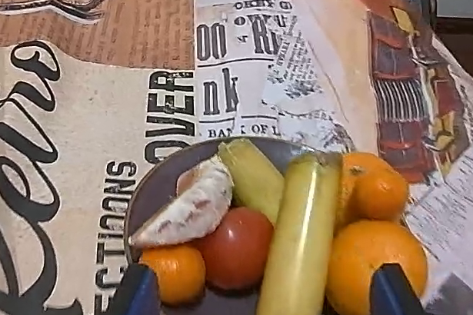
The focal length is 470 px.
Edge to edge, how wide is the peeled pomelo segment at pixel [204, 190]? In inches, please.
Something like 1.0 in.
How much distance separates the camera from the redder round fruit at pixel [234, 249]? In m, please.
Depth: 0.258 m.
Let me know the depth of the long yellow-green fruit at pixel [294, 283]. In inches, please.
The long yellow-green fruit at pixel [294, 283] sits about 9.4 in away.
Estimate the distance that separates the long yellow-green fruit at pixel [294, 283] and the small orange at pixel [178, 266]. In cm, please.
6.1 cm
